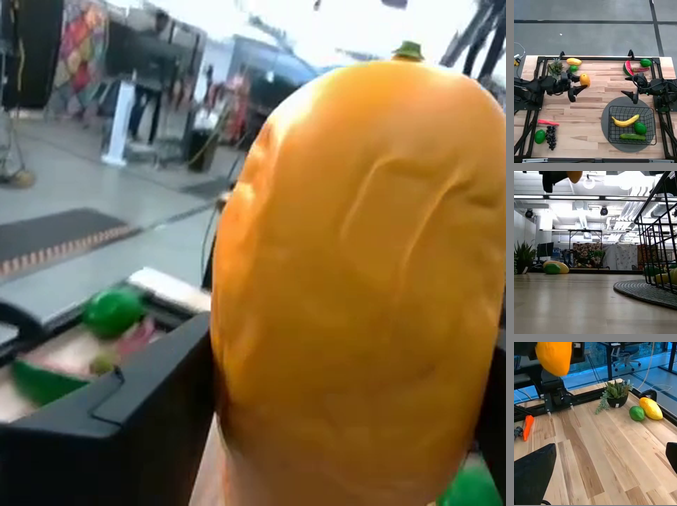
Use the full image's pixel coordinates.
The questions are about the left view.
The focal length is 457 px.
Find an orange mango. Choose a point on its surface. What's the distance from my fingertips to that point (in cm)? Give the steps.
Where the fingertips would meet: at (345, 336), depth ~ 11.0 cm
Orange mango: at (364, 267), depth ~ 7.6 cm
Forward = object depth - fingertip depth = 7.6 - 11.0 = -3.4 cm
Right of the fingertips ~ 0.0 cm
Down from the fingertips ~ -1.7 cm
Total distance = sqrt(forward**2 + right**2 + down**2) = sqrt((-3.4)**2 + 0.0**2 + (-1.7)**2) = 3.8 cm
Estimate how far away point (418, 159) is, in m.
0.076
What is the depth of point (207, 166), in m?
5.903
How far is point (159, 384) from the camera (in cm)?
6.9
